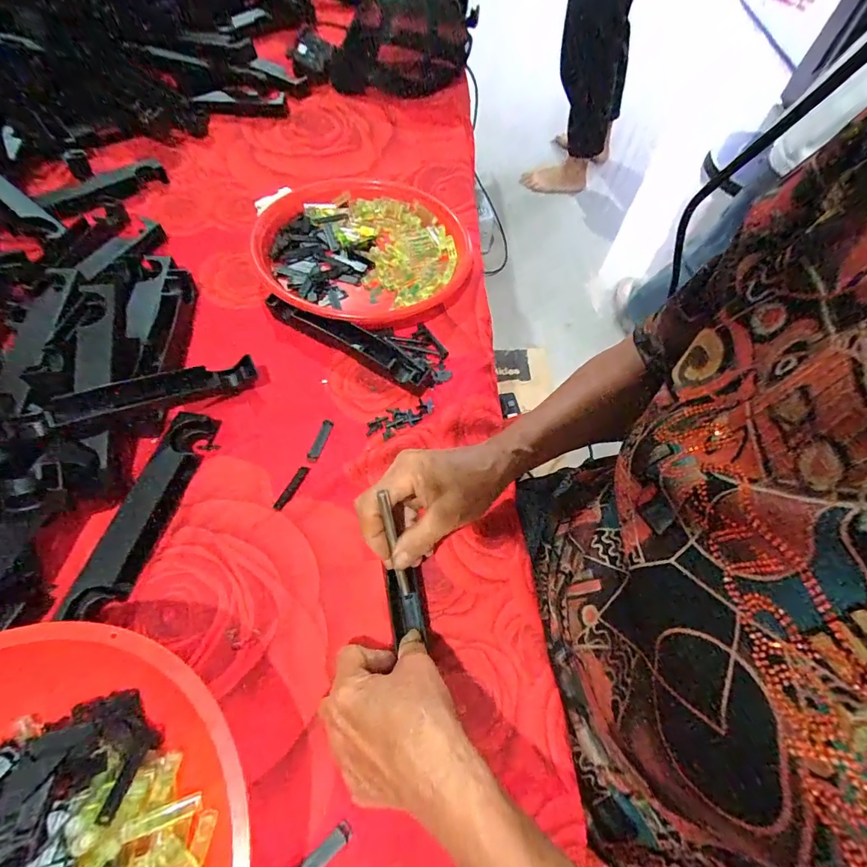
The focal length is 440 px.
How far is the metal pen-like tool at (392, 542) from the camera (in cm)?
32.0
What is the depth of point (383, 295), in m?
0.523
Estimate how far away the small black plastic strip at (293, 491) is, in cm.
39.2
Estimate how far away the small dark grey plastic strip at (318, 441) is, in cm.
42.0
